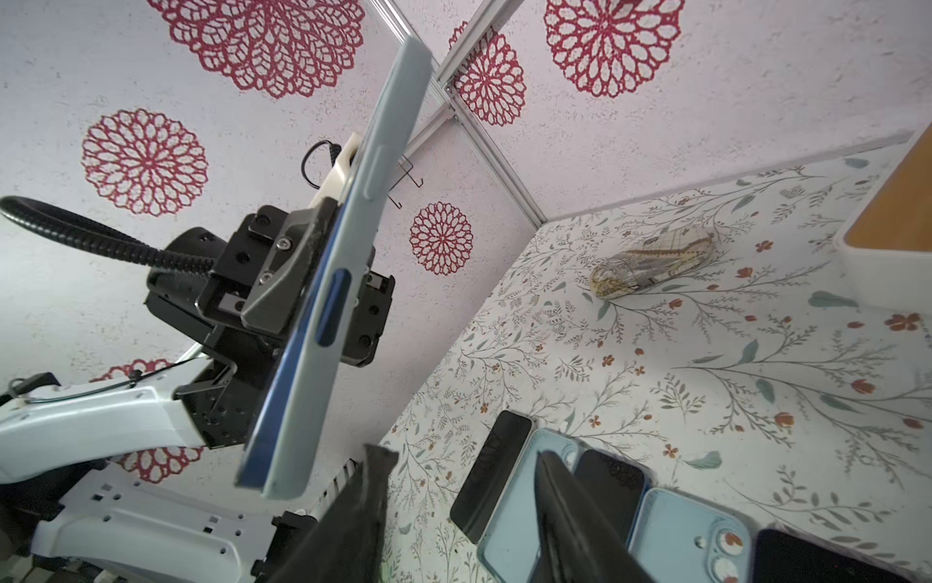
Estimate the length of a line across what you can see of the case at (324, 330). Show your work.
True size ≈ 14.3 cm
Edge pixels: (265, 497), (425, 46)
Apparent size = sqrt((425 - 265)^2 + (497 - 46)^2) = 479 px
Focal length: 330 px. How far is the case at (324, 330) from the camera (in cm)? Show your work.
Depth = focal length * true size / apparent size = 330 * 14.3 / 479 = 9.9 cm
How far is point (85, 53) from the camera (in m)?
0.53
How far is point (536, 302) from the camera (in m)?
0.63
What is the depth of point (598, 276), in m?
0.49
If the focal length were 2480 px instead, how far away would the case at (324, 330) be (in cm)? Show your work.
Depth = focal length * true size / apparent size = 2480 * 14.3 / 479 = 74.0 cm
